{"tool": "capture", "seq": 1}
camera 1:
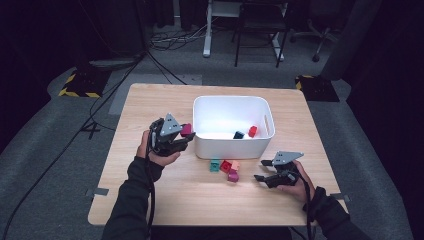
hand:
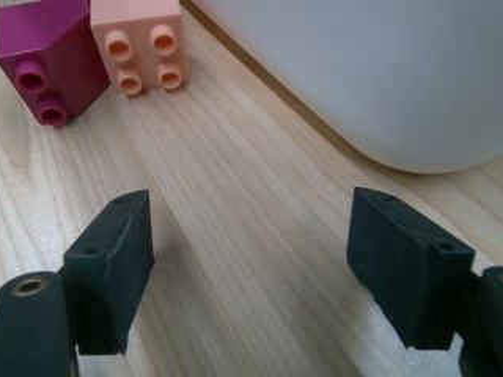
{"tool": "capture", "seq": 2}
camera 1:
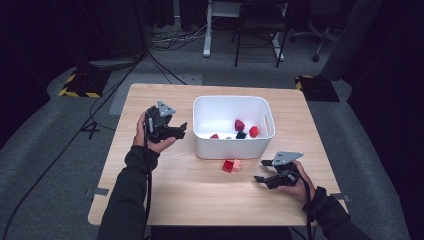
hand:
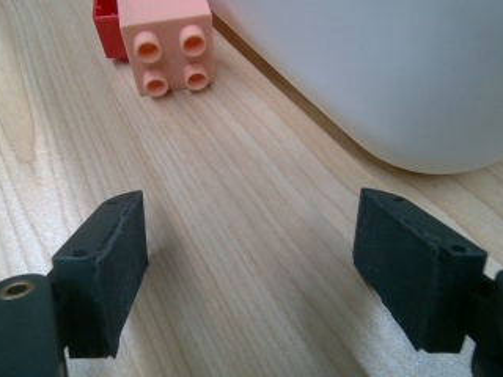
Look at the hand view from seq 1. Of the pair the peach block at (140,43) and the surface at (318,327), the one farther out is the peach block at (140,43).
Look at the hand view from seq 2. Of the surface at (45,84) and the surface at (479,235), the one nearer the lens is the surface at (479,235).
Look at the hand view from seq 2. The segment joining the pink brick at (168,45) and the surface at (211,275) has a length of 0.083 m.
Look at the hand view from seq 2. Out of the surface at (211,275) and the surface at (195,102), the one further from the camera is the surface at (195,102).
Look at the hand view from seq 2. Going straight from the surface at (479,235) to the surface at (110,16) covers 0.152 m.
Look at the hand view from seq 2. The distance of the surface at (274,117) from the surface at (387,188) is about 0.049 m.
